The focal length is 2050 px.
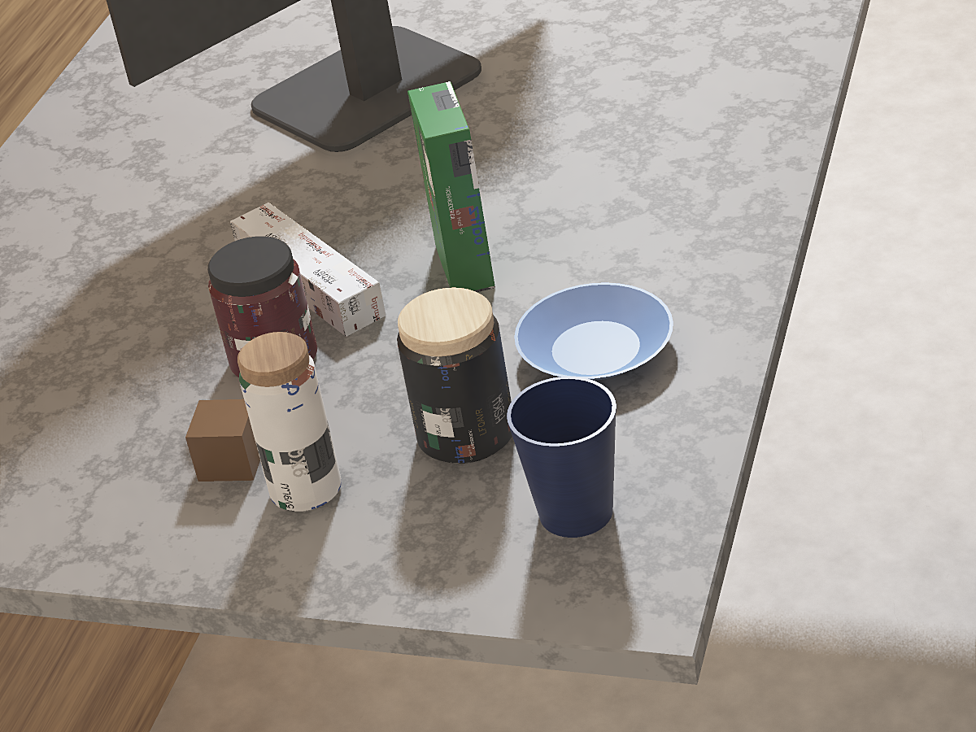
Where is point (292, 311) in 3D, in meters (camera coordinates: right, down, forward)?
(-0.174, -0.048, 1.820)

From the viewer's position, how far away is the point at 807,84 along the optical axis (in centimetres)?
214.5

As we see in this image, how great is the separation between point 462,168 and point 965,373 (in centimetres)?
145.3

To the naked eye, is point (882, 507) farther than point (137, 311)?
Yes

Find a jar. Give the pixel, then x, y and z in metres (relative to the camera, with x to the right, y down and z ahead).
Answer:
(258, 294), at (-0.202, -0.062, 1.797)

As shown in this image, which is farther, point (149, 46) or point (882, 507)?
point (882, 507)

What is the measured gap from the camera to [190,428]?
5.703ft

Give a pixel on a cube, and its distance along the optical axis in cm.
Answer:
(222, 442), 172.7 cm

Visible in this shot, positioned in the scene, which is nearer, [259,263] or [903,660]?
[259,263]

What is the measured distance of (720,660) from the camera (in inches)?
105.56

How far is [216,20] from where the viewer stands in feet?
6.82

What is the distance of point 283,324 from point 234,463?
0.15 metres

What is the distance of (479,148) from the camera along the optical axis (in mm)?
2131

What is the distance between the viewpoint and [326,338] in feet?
6.23

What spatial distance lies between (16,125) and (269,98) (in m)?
0.29

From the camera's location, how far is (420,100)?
6.146ft

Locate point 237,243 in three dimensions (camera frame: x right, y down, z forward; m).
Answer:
(-0.226, -0.110, 1.839)

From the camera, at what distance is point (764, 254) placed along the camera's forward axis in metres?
1.91

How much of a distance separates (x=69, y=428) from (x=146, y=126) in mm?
528
